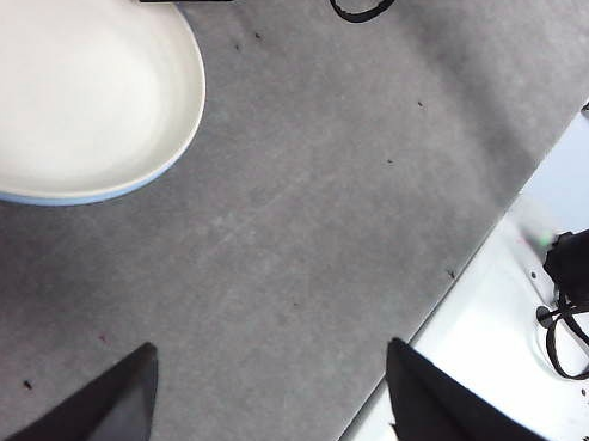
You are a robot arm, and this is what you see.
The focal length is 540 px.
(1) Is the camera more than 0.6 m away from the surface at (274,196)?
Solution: nope
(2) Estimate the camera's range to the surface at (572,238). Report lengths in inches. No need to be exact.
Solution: Close to 20 in.
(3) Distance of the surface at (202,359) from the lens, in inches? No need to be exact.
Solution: Close to 13 in.
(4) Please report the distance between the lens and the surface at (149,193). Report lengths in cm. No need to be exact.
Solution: 34 cm, roughly.
